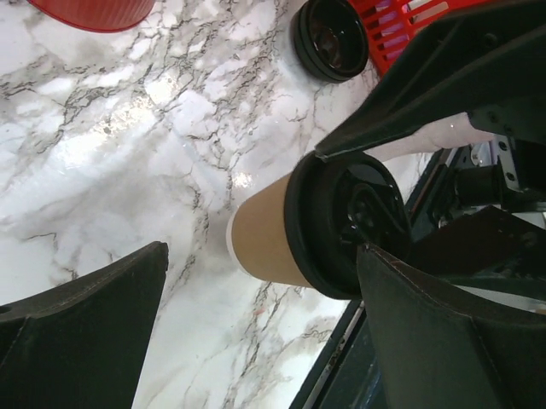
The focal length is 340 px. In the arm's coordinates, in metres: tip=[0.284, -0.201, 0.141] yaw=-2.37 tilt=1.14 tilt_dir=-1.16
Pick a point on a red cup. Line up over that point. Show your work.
Red cup: pixel (103, 16)
Where the gripper would land: (163, 253)
Offset right in the image ≈ -0.055 m
Offset up in the image ≈ 0.156 m
Image right, in the arm's axes = (cos(yaw), sin(yaw)) = (cos(-2.37), sin(-2.37)) = (-0.717, -0.697)
Image up, in the arm's axes = (-sin(yaw), cos(yaw)) = (0.697, -0.717)
Move = offset right · image right + offset up · image up = -0.055 · (-0.717, -0.697) + 0.156 · (0.697, -0.717) = (0.148, -0.074) m
Goal = tip + move = (0.284, -0.201) + (0.148, -0.074) = (0.432, -0.275) m
Length of the move = √(0.148² + (-0.074)²) = 0.165 m
Lined up before the move (within 0.02 m)? 0.165 ≥ 0.02, so no
